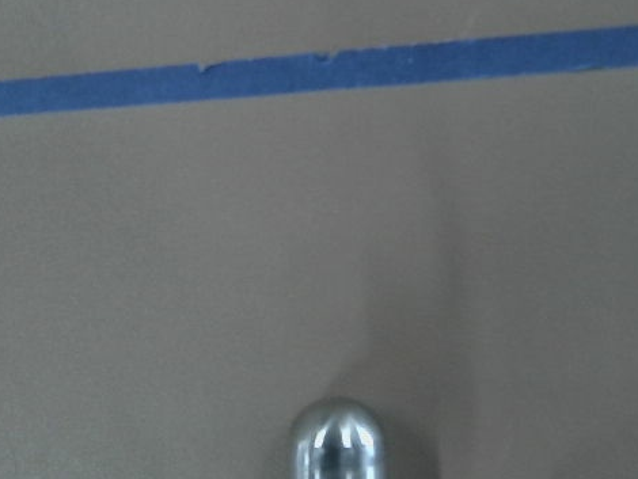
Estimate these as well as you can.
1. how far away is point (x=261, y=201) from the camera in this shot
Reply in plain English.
The camera is separated from point (x=261, y=201) by 16.9 centimeters.
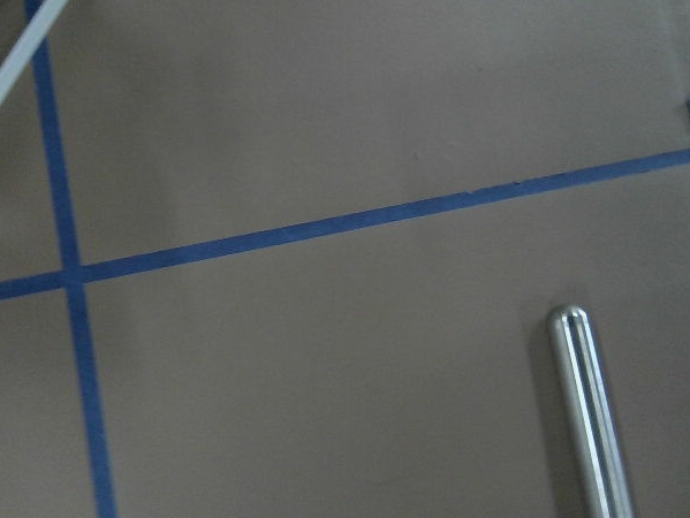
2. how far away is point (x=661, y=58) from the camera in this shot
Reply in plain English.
The camera is separated from point (x=661, y=58) by 35.8 centimeters.
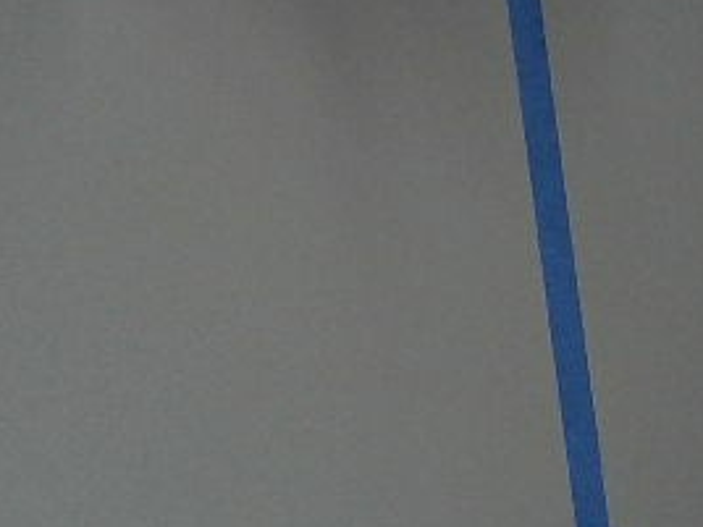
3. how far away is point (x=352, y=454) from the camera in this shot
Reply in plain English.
The camera is separated from point (x=352, y=454) by 37.3 centimeters.
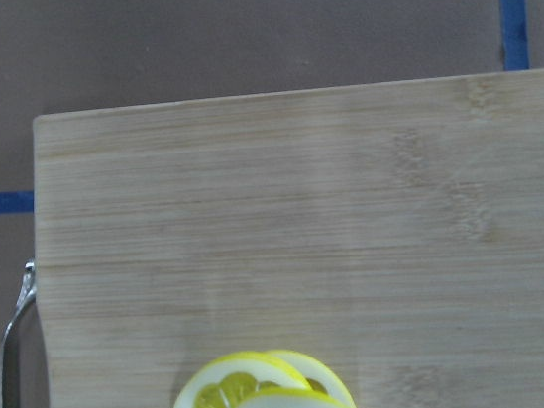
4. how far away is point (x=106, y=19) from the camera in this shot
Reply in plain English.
The camera is separated from point (x=106, y=19) by 20.9 centimeters.
